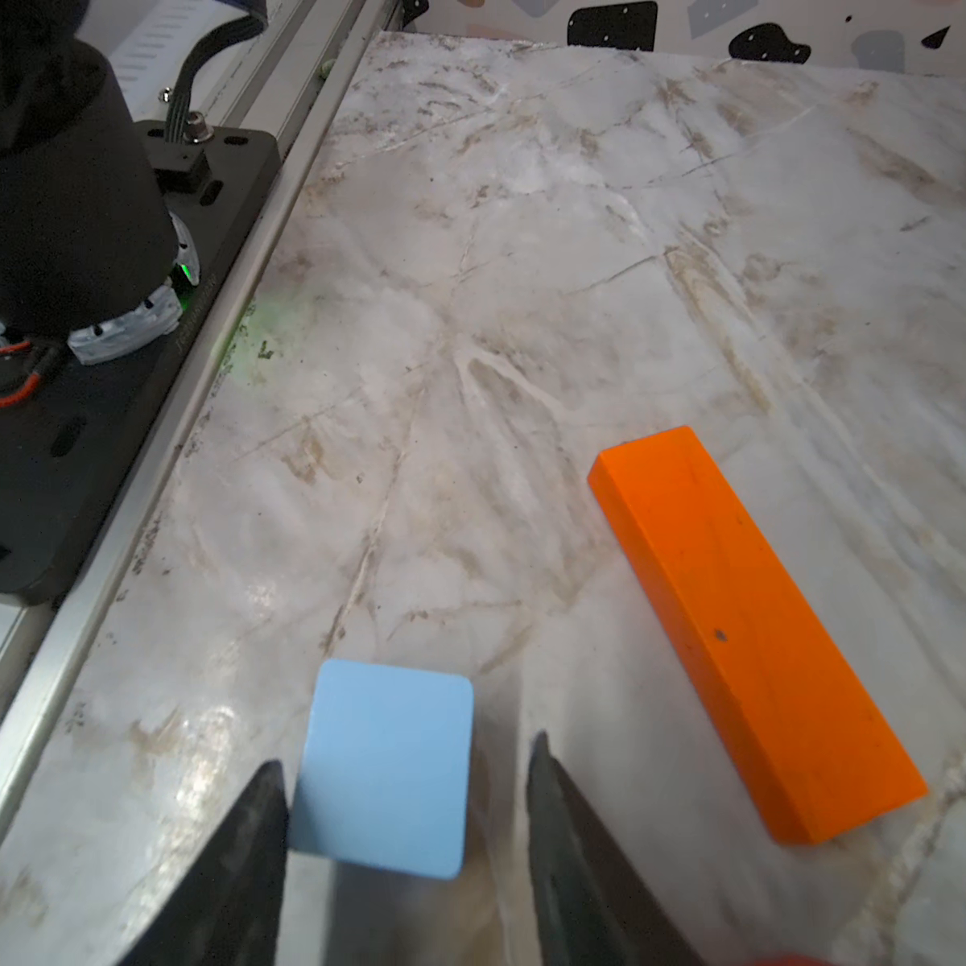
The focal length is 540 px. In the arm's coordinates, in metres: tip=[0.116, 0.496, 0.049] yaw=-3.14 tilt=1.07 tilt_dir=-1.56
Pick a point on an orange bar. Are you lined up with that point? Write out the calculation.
Orange bar: at (753, 637)
Spot straight below the gripper: (413, 789)
Error right in the image ≈ 0.075 m
Error up in the image ≈ 0.030 m
Image right, in the arm's axes = (cos(yaw), sin(yaw)) = (cos(-3.14), sin(-3.14)) = (-1.000, -0.002)
Image up, in the arm's axes = (-sin(yaw), cos(yaw)) = (0.002, -1.000)
Move = error right · image right + error up · image up = 0.075 · (-1.000, -0.002) + 0.030 · (0.002, -1.000) = (-0.075, -0.030) m
New position = tip + move = (0.116, 0.496) + (-0.075, -0.030) = (0.041, 0.466) m
Length of the move = √((-0.075)² + (-0.030)²) = 0.081 m
Lined up (within 0.02 m)? 0.081 ≥ 0.02, so no
